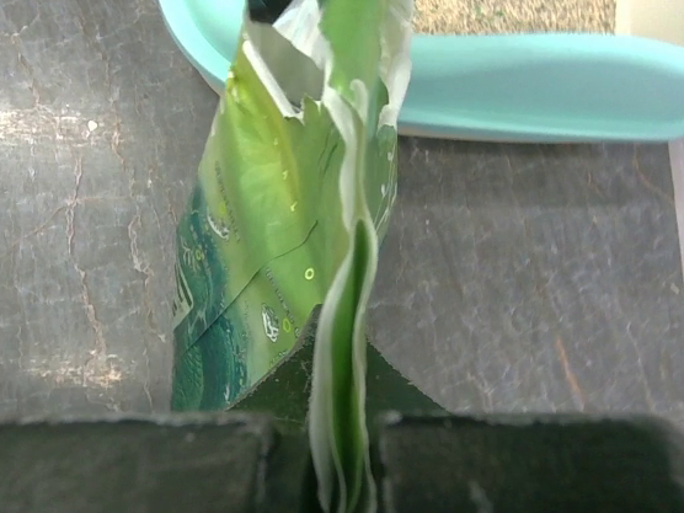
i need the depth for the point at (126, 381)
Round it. 36 cm.
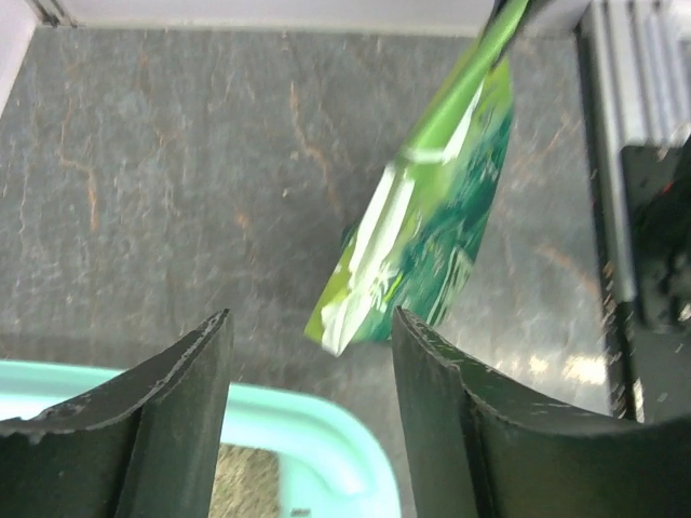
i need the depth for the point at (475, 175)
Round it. 36 cm.
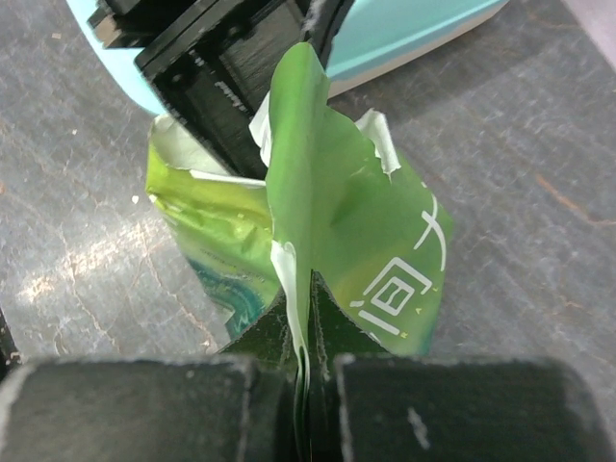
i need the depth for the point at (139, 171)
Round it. 42 cm.
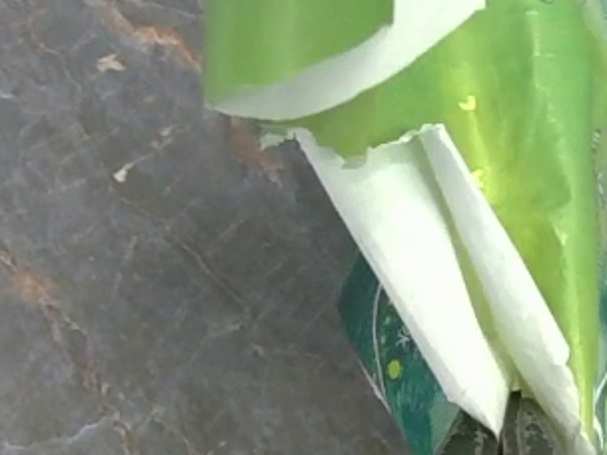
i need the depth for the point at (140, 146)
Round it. 38 cm.
